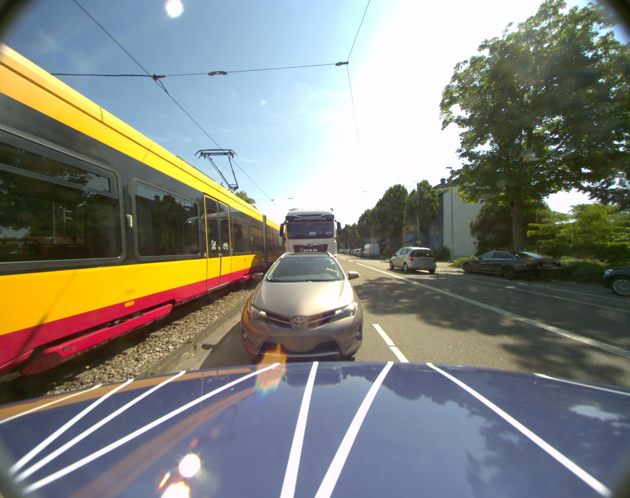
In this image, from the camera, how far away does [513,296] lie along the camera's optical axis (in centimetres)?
746

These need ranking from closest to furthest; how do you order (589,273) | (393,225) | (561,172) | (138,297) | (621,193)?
(138,297), (589,273), (561,172), (621,193), (393,225)

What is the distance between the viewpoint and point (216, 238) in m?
5.82

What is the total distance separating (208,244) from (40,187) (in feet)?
11.1

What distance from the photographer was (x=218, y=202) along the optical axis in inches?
248

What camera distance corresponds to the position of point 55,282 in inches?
90.7

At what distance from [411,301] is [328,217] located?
5.32m

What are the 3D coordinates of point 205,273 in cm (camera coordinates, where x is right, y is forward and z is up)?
(-270, 538, -54)

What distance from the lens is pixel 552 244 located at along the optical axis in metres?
15.6

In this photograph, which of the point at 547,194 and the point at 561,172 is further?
the point at 561,172

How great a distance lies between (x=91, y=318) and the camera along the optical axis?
268 cm

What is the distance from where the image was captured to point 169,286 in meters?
4.07

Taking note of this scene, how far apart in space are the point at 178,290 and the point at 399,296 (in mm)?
6380

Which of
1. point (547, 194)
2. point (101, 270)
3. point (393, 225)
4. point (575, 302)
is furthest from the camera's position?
point (393, 225)

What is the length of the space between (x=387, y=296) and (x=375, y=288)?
61.7 inches

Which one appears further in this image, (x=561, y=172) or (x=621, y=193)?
(x=621, y=193)

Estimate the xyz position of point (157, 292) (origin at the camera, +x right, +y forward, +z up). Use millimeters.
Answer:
(-2711, 3780, -704)

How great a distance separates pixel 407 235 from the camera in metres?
37.8

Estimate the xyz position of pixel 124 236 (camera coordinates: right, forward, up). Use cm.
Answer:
(-514, 592, 39)

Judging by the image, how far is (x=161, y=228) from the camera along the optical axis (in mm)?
4273

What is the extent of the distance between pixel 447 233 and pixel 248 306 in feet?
111

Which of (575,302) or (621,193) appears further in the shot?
(621,193)

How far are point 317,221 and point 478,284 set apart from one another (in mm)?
7887
